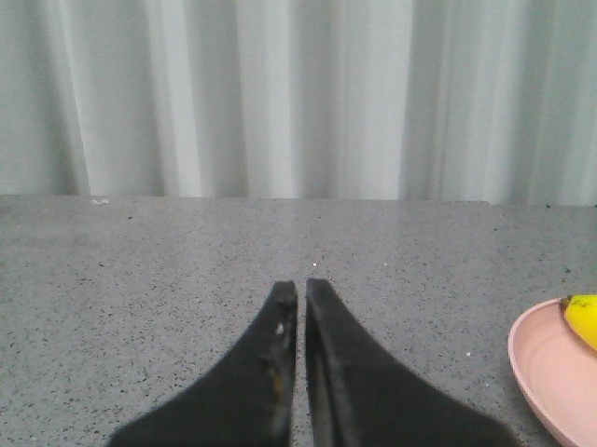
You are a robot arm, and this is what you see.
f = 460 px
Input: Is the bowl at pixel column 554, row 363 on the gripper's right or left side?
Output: right
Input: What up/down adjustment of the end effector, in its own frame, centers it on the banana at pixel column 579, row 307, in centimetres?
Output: 11.5 down
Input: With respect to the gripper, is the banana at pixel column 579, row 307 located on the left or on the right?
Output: right
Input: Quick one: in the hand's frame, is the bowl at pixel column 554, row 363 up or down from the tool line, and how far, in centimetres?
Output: 14.8 down
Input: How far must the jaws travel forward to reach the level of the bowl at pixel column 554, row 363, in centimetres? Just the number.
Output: 16.8
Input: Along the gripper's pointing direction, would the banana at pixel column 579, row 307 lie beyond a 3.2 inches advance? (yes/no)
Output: Yes.
